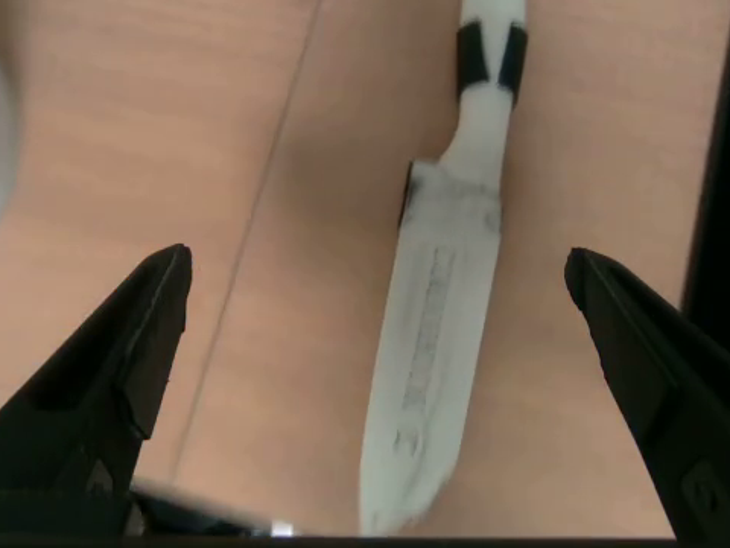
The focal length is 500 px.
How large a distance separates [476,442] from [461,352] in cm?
4.2

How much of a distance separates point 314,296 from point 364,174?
6.5 cm

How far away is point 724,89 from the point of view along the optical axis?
24.3cm

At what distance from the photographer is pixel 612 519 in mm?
218

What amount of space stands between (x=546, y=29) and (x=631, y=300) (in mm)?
202

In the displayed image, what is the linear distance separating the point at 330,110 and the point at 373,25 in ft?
0.171

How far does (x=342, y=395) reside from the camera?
0.228 metres

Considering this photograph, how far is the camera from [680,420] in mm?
83

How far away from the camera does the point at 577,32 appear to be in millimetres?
252

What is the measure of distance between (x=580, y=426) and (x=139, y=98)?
0.269m

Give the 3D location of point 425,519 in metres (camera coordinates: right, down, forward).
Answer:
(0.027, 0.110, 0.223)

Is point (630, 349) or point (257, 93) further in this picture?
point (257, 93)

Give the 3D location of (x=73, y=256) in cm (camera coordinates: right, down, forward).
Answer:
(-14.6, -0.9, 24.3)

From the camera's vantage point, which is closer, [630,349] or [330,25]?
[630,349]

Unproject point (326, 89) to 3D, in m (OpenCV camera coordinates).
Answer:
(-0.020, -0.095, 0.254)

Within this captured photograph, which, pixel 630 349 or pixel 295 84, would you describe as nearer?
pixel 630 349

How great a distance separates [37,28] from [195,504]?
0.267 meters

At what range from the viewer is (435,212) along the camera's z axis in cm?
22.7

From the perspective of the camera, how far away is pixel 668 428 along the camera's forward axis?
0.285 ft

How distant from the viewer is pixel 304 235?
0.241m

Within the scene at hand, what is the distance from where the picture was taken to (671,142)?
0.241 metres
